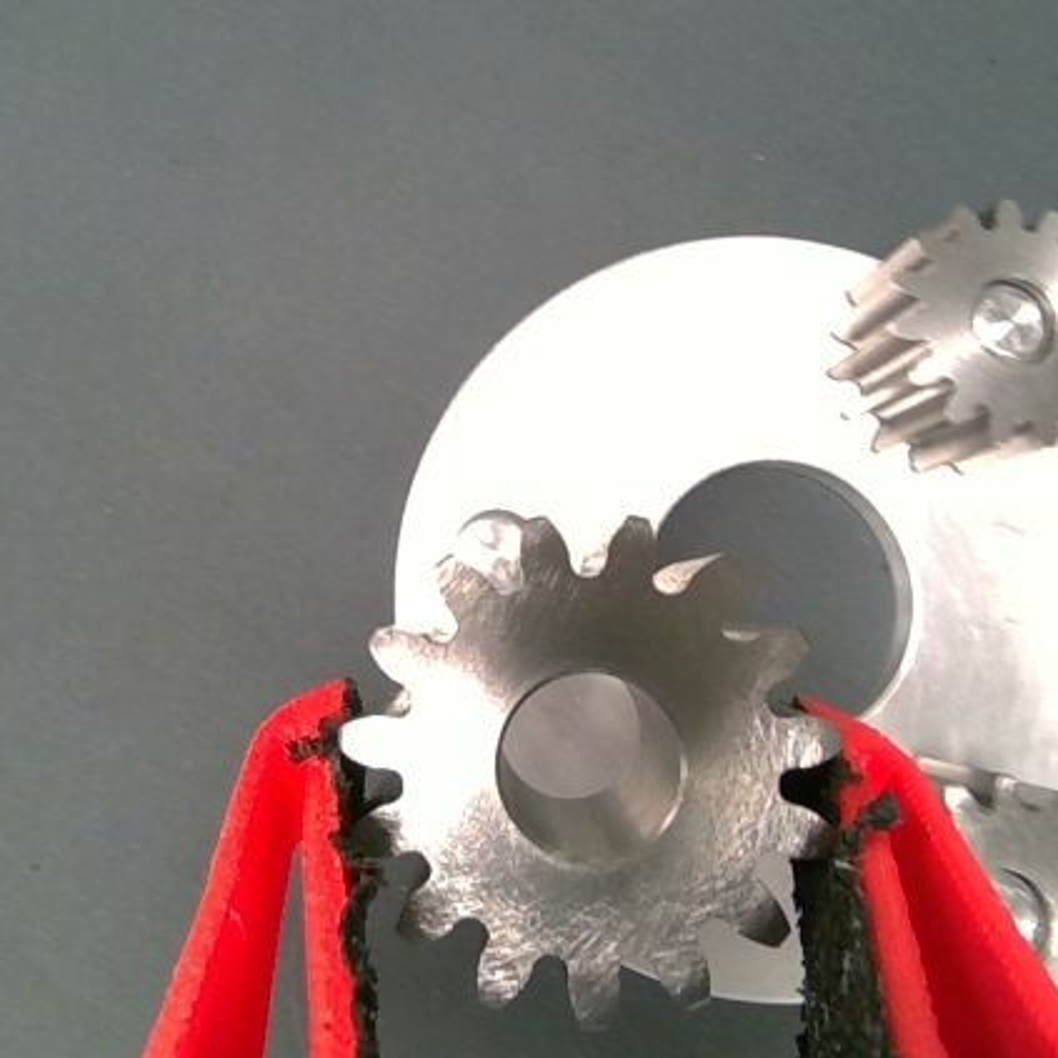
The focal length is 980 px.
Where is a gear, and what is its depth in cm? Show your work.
Location: (979, 336)
Endpoints: (917, 235), (1052, 443)
Apparent span = √((1052 - 917)² + (443 - 235)²) = 248 px
Actual span ≈ 3.9 cm
Depth = focal length · actual span / apparent span = 980 · 3.9 / 248 = 15.4 cm
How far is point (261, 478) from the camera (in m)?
0.173
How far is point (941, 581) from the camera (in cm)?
17.2
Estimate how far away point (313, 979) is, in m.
0.066
